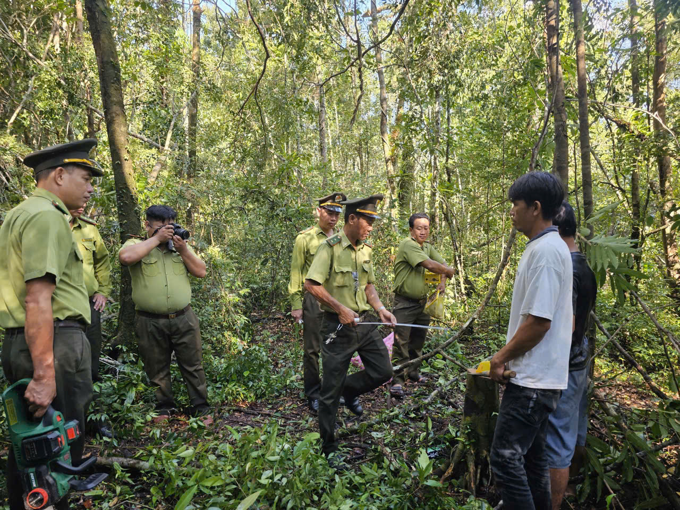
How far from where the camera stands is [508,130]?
7367 millimetres

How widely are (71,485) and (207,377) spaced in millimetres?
2565

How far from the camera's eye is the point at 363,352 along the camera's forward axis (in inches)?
141

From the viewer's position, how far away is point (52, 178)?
7.86 feet

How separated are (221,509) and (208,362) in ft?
9.88

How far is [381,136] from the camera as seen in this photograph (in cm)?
791

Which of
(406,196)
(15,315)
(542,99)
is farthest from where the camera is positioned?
(406,196)

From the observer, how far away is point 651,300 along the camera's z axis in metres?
5.96

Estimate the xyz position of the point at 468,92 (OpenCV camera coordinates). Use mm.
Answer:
(2503, -3176, 8008)

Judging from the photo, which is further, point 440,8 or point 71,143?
point 440,8

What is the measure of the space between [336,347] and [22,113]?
8.40 m

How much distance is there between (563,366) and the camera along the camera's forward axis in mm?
2258

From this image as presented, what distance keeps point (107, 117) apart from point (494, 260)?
7.99m

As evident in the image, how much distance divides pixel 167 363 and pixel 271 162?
209 inches

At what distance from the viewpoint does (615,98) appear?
19.7 feet

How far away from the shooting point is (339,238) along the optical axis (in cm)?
358

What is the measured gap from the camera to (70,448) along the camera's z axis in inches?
91.7

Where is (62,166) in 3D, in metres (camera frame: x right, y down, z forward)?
(-1.65, -0.53, 2.44)

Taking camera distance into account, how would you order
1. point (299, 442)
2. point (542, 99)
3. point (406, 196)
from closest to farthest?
point (299, 442), point (542, 99), point (406, 196)

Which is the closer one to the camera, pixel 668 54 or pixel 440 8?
pixel 440 8

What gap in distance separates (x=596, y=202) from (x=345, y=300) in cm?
914

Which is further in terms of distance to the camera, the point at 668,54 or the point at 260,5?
the point at 668,54

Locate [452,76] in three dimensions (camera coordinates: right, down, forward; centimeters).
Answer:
(179, -283, 653)
